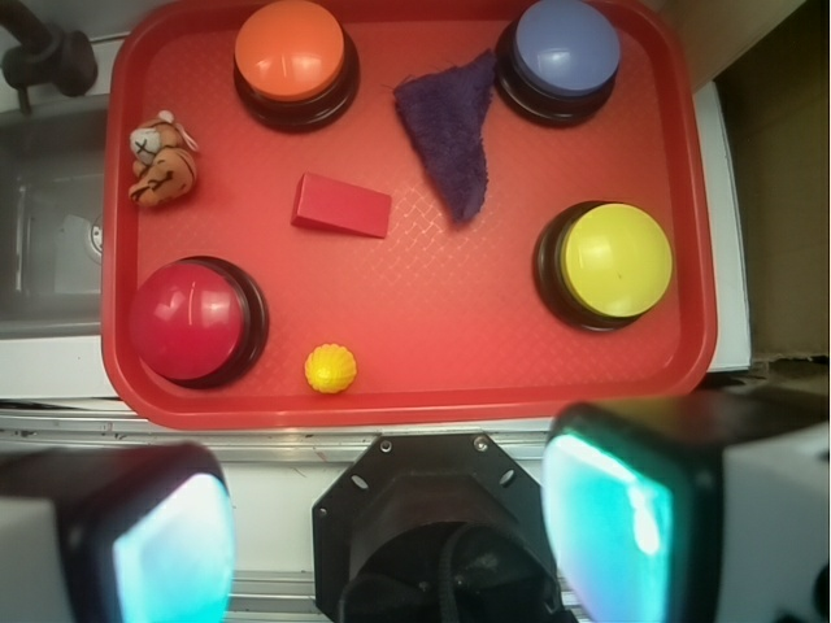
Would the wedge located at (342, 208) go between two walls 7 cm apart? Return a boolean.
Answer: True
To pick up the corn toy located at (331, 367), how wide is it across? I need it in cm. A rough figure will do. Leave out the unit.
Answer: 3
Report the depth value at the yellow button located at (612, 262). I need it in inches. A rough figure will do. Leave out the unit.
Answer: 10
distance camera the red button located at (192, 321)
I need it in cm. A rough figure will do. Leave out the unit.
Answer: 25
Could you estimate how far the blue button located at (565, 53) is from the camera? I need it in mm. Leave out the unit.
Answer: 254
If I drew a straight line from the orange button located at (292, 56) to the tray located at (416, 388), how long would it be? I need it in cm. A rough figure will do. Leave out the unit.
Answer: 22
